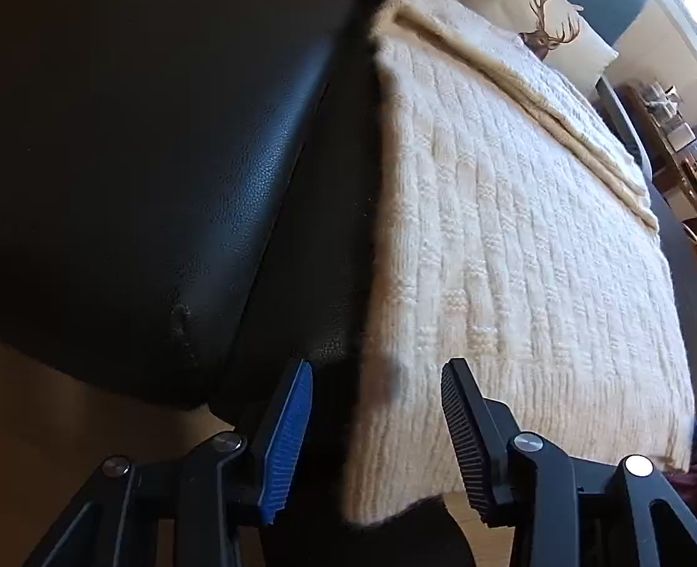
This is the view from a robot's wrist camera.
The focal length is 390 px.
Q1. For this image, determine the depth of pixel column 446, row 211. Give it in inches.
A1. 7.2

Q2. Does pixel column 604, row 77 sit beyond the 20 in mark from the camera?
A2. Yes.

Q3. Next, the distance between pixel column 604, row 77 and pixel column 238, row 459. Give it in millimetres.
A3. 1309

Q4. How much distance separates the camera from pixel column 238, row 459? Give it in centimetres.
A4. 7.8

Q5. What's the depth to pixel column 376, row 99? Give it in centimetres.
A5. 21.4

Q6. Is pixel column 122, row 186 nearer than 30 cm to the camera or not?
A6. Yes.

